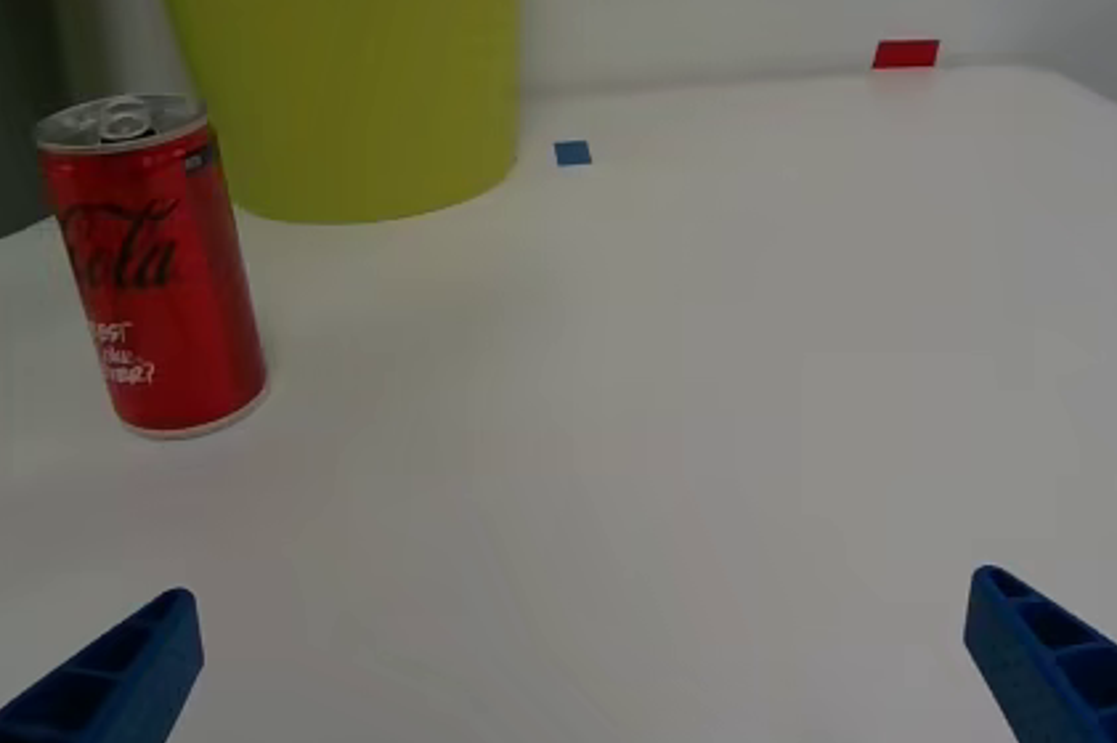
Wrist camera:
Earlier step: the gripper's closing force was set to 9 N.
Looking at the red can at (152, 266), how wide is it in cm?
5.0 cm wide.
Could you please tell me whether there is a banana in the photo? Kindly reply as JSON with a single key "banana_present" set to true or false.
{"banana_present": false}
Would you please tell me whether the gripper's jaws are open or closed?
Open
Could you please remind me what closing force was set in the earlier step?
9 N
What would the red can at (152, 266) measure tip to tip in cm?
Approximately 11.2 cm.
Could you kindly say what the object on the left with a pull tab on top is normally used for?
Holding a drink
